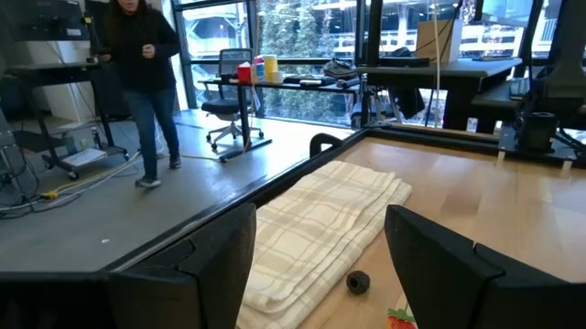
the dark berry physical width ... 2.4 centimeters
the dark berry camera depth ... 29.5 centimeters
